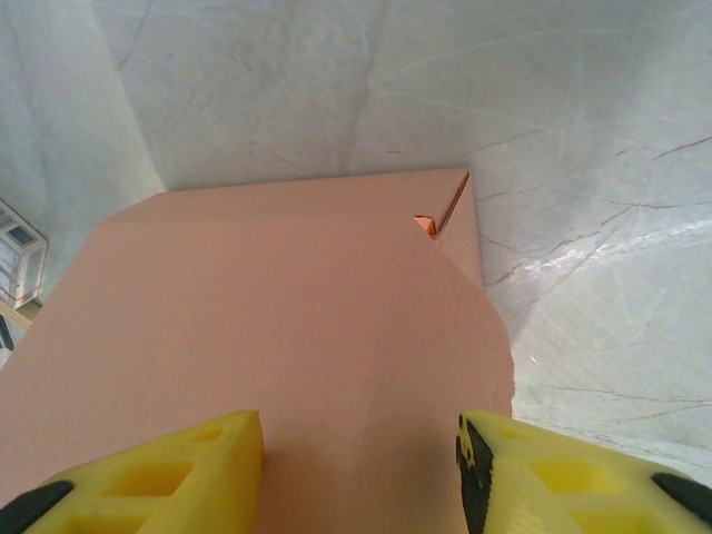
If you stretched a string from the spot at pixel <591, 389> straight to the spot at pixel <692, 333>, how long would it be?
Answer:
4.5 centimetres.
Find the distance between the spot at pixel <692, 333> and the camera.
Answer:
14.5 centimetres.
Compute the depth of the spot at pixel <120, 278> in camera coordinates.
Answer:
15.5 centimetres.
depth of the spot at pixel <230, 244>
Answer:
14.2 centimetres.
Of the spot at pixel <638, 131> and the spot at pixel <21, 373>, is the latter farther from the camera? Return a boolean.
Answer:
True
